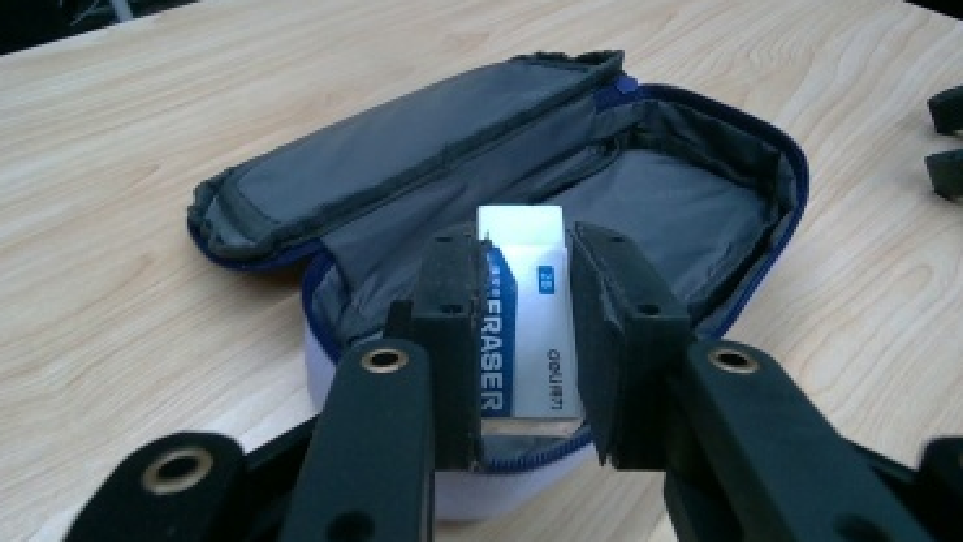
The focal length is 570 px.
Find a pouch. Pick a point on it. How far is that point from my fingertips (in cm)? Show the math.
Where the fingertips would meet: pixel (516, 277), depth ≈ 11.4 cm
Pouch: pixel (540, 128), depth ≈ 26.1 cm
Ahead = object depth - fingertip depth = 26.1 - 11.4 = 14.7 cm
Right of the fingertips ≈ 2.3 cm
Down from the fingertips ≈ -5.9 cm
Distance = √(ahead² + right² + down²) = √(14.7² + 2.3² + (-5.9)²) = 16.0 cm
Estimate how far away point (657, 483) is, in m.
0.192
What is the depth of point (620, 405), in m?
0.078
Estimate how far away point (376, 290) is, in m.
0.235
